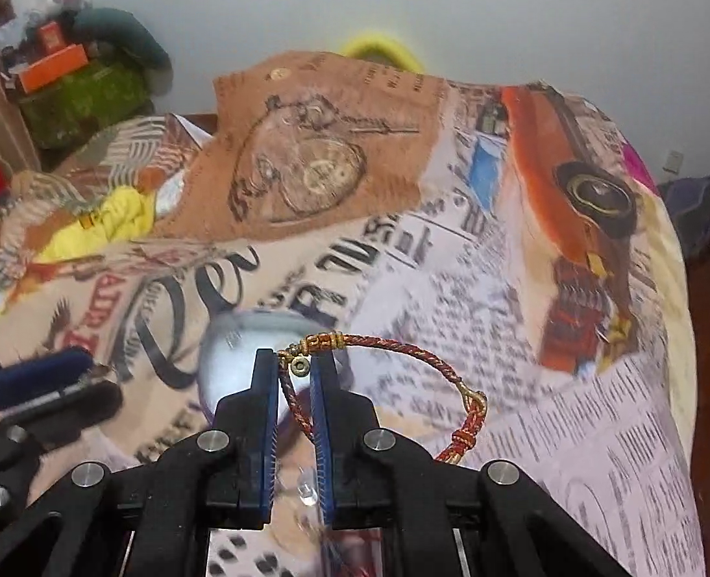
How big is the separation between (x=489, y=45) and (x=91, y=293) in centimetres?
134.3

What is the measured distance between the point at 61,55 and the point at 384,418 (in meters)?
1.582

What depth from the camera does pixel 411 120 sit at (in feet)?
1.875

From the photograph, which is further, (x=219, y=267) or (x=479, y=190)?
(x=479, y=190)

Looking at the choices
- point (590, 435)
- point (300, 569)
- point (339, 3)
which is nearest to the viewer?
point (300, 569)

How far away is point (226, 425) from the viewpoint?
8.3 centimetres

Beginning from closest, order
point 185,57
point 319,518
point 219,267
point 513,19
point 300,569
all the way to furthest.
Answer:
1. point 300,569
2. point 319,518
3. point 219,267
4. point 513,19
5. point 185,57

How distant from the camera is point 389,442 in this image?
81 millimetres

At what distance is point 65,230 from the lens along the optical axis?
1.739 ft

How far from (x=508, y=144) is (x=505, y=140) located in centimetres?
1.1

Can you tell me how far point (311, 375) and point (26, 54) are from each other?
1.779 metres

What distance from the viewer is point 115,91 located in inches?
50.51

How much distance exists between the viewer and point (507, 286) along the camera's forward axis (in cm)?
32.6

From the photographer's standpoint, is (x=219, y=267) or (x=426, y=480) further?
(x=219, y=267)

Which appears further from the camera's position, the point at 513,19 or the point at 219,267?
the point at 513,19

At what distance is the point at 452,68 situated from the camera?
1213 mm

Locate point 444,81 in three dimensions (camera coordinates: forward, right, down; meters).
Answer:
(0.713, 0.193, -0.405)

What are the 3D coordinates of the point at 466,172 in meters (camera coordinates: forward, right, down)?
(0.517, 0.156, -0.153)

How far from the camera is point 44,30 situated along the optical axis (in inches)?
34.66

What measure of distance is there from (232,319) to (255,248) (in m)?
0.136

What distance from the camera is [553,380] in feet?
0.875

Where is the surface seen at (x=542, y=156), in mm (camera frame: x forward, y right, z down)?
(579, 313, -206)

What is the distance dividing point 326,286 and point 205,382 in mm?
128
